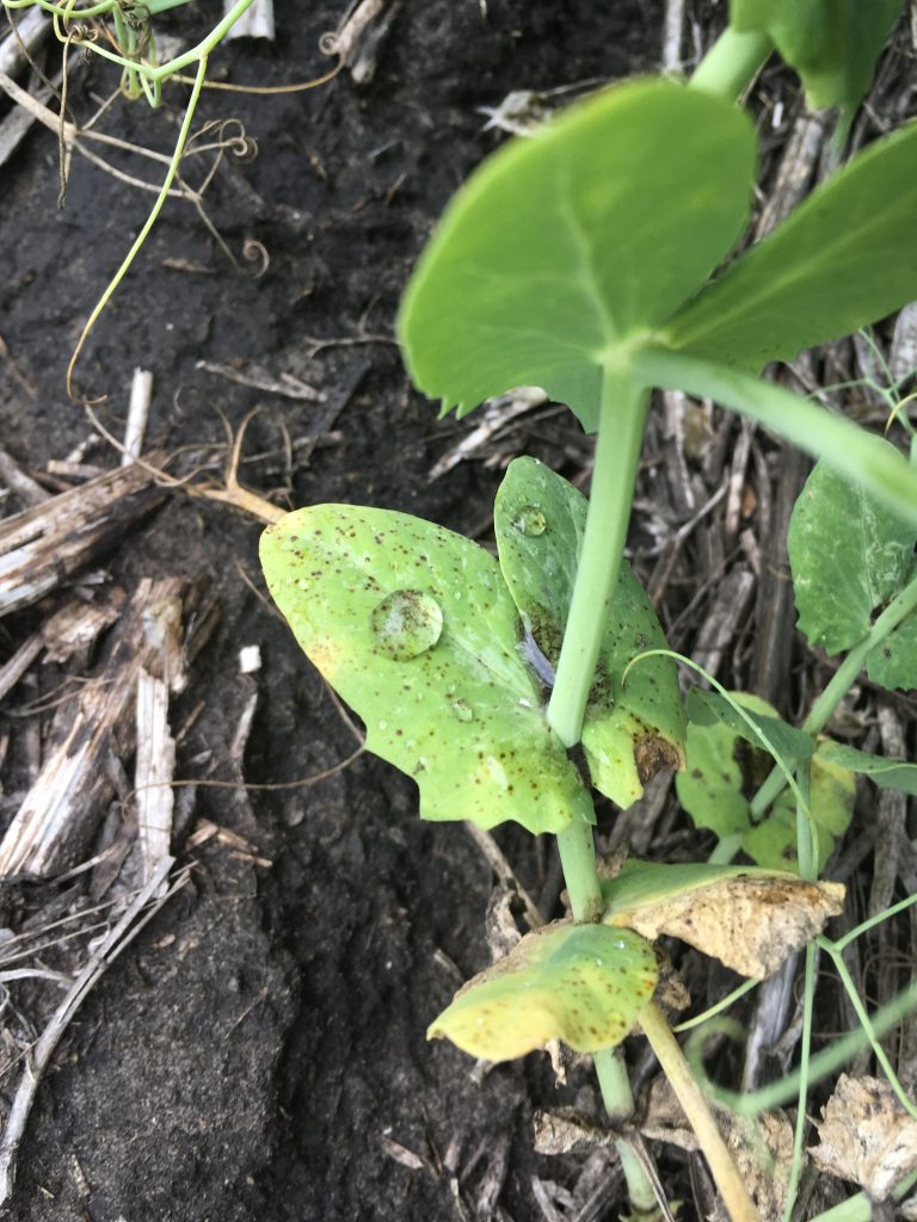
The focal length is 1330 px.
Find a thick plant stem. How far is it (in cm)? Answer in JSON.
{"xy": [578, 683], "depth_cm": 12.7}
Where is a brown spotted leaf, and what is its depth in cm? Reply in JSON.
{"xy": [424, 661], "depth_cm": 13.5}
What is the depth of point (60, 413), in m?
0.184
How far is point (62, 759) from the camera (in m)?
0.164
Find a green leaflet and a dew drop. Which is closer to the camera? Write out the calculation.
Green leaflet: at (577, 245), depth ~ 9.3 cm
Dew drop: at (406, 623), depth ~ 13.6 cm
Depths: 9.3 < 13.6
Answer: green leaflet
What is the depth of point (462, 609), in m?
0.141
